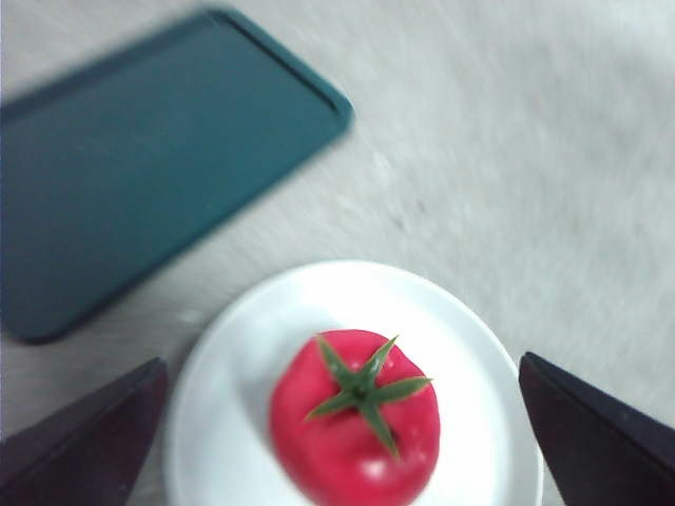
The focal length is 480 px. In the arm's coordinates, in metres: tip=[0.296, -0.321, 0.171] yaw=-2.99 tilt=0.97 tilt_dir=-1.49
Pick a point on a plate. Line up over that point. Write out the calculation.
Plate: at (222, 463)
Spot straight below the gripper: (324, 451)
Error right in the image ≈ -0.047 m
Error up in the image ≈ 0.004 m
Image right, in the arm's axes = (cos(yaw), sin(yaw)) = (cos(-2.99), sin(-2.99)) = (-0.989, -0.151)
Image up, in the arm's axes = (-sin(yaw), cos(yaw)) = (0.151, -0.989)
Move = error right * image right + error up * image up = -0.047 * (-0.989, -0.151) + 0.004 * (0.151, -0.989) = (0.047, 0.003) m
Target = tip + move = (0.296, -0.321) + (0.047, 0.003) = (0.343, -0.318) m
Distance to move = sqrt(0.047^2 + 0.003^2) = 0.047 m
Lined up before the move (within 0.02 m)? 0.047 >= 0.02, so no
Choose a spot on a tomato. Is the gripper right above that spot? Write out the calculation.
Tomato: at (354, 442)
Spot straight below the gripper: (324, 451)
Error right in the image ≈ 0.012 m
Error up in the image ≈ 0.003 m
Image right, in the arm's axes = (cos(yaw), sin(yaw)) = (cos(-2.99), sin(-2.99)) = (-0.989, -0.151)
Image up, in the arm's axes = (-sin(yaw), cos(yaw)) = (0.151, -0.989)
Move = error right * image right + error up * image up = 0.012 * (-0.989, -0.151) + 0.003 * (0.151, -0.989) = (-0.011, -0.005) m
Target = tip + move = (0.296, -0.321) + (-0.011, -0.005) = (0.285, -0.326) m
Distance to move = sqrt((-0.011)^2 + (-0.005)^2) = 0.012 m
Lined up (within 0.02 m)? 0.012 < 0.02, so yes
